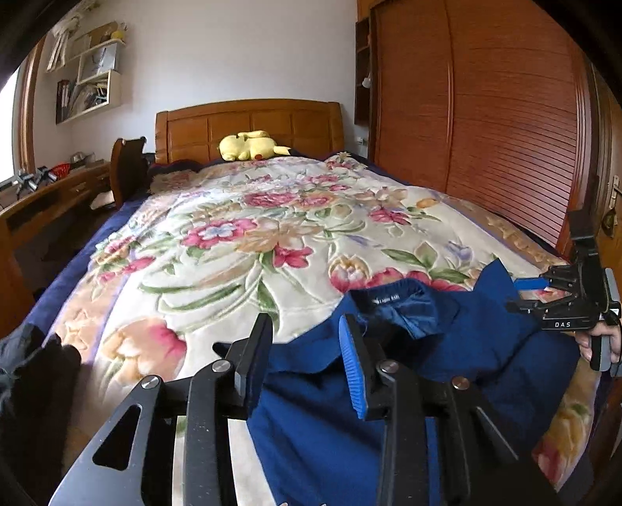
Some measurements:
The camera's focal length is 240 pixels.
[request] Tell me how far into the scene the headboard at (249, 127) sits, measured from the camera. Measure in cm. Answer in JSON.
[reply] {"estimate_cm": 150}
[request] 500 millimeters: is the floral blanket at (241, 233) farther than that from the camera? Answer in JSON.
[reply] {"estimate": true}
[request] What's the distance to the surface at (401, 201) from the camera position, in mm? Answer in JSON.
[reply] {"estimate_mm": 801}
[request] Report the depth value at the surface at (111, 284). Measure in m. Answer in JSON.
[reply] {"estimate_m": 0.38}
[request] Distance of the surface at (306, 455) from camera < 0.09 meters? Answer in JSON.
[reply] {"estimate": false}
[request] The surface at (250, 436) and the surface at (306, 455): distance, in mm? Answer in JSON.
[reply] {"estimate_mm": 54}
